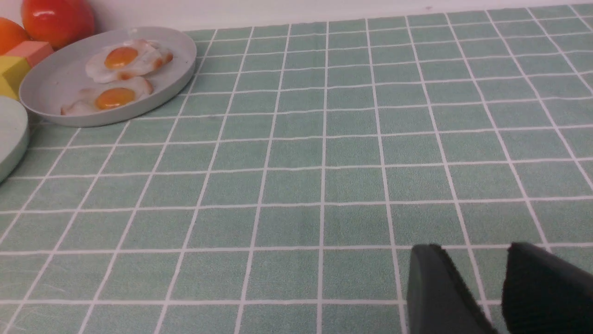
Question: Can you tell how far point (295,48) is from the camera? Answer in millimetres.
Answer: 499 millimetres

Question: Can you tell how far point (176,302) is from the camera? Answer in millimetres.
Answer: 266 millimetres

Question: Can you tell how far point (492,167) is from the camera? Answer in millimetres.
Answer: 326 millimetres

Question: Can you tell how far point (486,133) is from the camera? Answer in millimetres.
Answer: 355 millimetres

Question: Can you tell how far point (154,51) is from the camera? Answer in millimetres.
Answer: 502 millimetres

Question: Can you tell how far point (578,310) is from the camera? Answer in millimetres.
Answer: 81 millimetres

